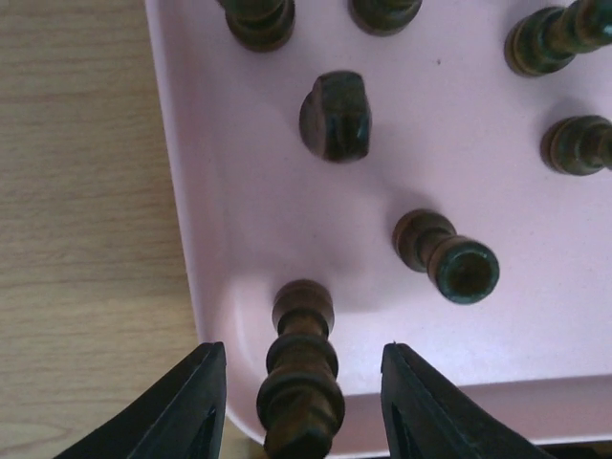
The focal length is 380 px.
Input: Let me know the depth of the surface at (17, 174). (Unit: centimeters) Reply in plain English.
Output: I'd say 10.3 cm.
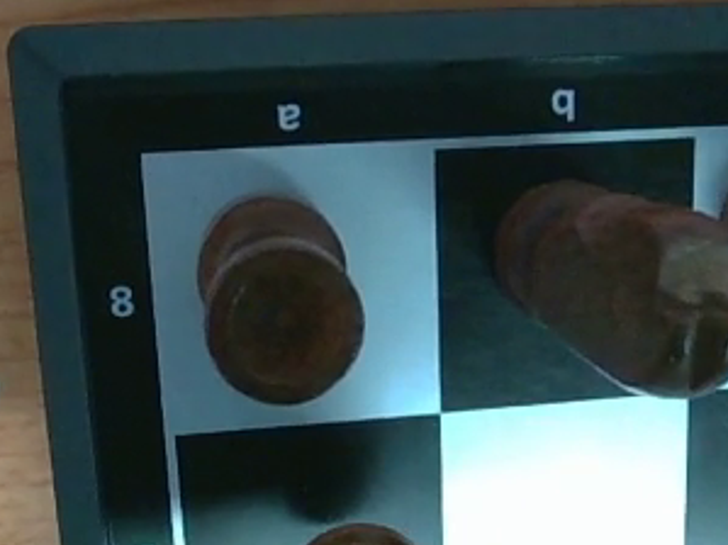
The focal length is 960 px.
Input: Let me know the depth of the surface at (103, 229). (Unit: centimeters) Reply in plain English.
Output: I'd say 10.5 cm.
